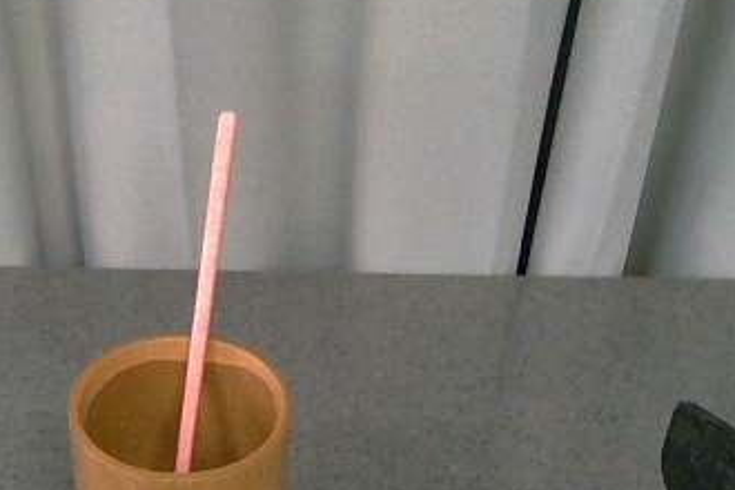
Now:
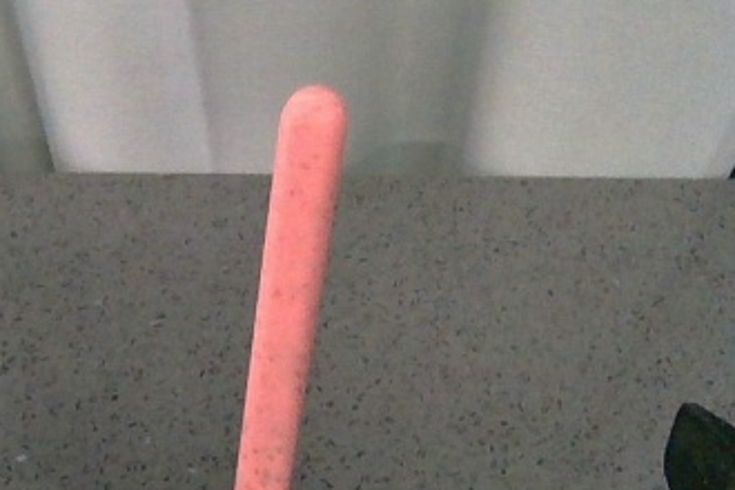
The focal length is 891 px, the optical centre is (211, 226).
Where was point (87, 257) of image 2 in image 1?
[115, 311]
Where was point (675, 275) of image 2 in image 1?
[467, 321]
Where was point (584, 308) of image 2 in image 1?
[412, 336]
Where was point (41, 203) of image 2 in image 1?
[84, 285]
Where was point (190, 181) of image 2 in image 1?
[178, 274]
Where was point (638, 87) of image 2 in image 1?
[441, 215]
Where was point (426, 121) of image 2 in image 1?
[325, 243]
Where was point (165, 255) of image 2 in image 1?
[163, 310]
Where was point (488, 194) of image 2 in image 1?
[361, 283]
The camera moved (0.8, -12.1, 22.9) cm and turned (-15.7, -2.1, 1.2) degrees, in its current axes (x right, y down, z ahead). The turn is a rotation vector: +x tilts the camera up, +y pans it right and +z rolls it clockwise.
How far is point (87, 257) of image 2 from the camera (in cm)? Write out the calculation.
Match in image 1: (115, 311)
Lens distortion: small
With the camera's turn undone = (115, 311) rotated by (15.7, 2.1, -1.2) degrees = (146, 67)
Disparity in y = 67 - 257 = -190 px
Pixels from centre = 67 - 226 = -159 px
Depth = (focal length * move down - pixels from centre * move ahead) / disparity = (891 * (-12.1) - (-159) * 22.9) / (-190) = (-10781.1 - (-3641.1)) / (-190) = -7140 / (-190) = 37.6 cm
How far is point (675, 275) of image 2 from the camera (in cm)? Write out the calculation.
Match in image 1: (467, 321)
Lens distortion: small
With the camera's turn undone = (467, 321) rotated by (15.7, 2.1, -1.2) degrees = (505, 69)
Disparity in y = 69 - 275 = -206 px
Pixels from centre = 69 - 226 = -157 px
Depth = (focal length * move down - pixels from centre * move ahead) / disparity = (891 * (-12.1) - (-157) * 22.9) / (-206) = (-10781.1 - (-3595.3)) / (-206) = -7185.8 / (-206) = 34.9 cm
